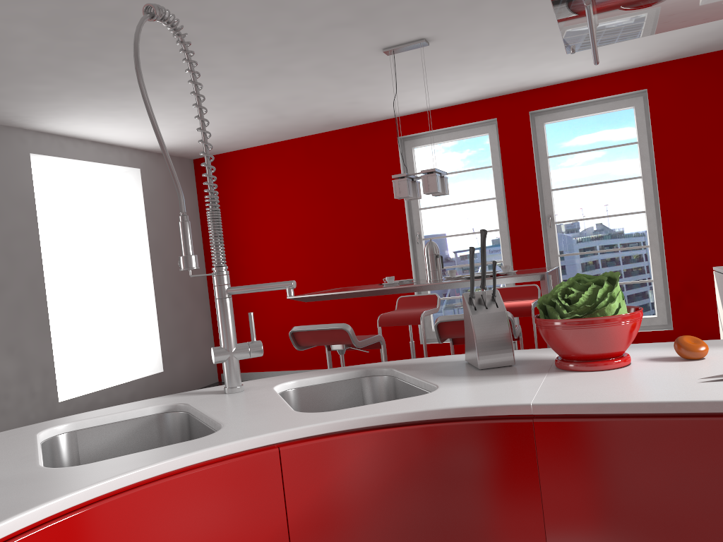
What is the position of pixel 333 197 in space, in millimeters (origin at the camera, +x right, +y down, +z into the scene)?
(-294, -771, 6605)

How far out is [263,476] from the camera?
3.59 feet

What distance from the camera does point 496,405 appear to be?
1.13 meters

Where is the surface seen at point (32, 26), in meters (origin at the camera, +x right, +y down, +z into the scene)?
(-1.73, -1.29, 3.30)

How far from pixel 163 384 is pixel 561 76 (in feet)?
15.9

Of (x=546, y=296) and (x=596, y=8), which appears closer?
(x=596, y=8)

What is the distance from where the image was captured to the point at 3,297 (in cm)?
489

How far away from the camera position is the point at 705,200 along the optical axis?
5290mm

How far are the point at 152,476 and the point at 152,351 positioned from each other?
230 inches

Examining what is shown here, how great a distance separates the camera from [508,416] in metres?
1.13

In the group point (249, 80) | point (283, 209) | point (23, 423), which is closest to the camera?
point (249, 80)

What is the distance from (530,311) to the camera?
461 centimetres

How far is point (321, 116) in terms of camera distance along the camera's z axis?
5904 millimetres

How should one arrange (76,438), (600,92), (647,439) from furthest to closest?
(600,92) > (76,438) > (647,439)

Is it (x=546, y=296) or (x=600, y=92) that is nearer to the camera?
(x=546, y=296)

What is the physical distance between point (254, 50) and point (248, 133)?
2330mm

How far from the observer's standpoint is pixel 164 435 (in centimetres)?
149

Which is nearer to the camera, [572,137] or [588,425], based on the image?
[588,425]

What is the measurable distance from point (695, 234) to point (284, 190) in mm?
4018

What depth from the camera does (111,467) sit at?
1.00 metres

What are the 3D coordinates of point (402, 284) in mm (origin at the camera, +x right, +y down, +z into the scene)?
(272, 91, 4127)

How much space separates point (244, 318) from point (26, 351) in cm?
249

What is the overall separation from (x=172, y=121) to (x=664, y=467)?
5.21 m
